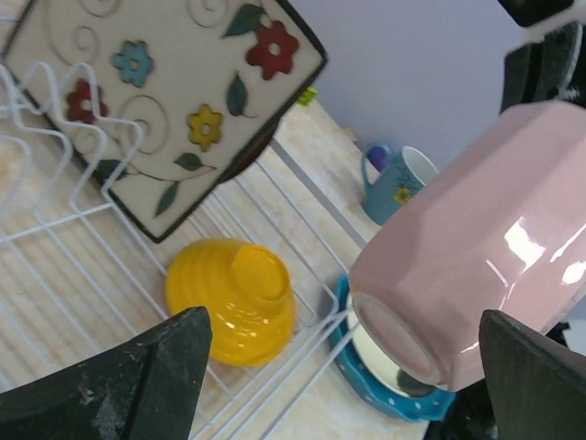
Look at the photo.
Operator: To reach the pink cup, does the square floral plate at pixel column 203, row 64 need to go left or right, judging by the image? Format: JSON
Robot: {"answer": "right"}
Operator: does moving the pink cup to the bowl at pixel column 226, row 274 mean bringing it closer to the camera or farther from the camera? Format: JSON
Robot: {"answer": "farther"}
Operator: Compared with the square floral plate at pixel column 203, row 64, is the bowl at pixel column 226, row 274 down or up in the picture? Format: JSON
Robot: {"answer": "down"}
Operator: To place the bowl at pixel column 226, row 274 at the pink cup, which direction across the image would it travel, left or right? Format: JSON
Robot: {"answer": "right"}
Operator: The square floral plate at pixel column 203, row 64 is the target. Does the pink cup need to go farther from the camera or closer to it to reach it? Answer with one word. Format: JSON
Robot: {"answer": "farther"}
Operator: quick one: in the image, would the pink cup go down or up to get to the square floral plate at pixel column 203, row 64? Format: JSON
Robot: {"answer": "up"}
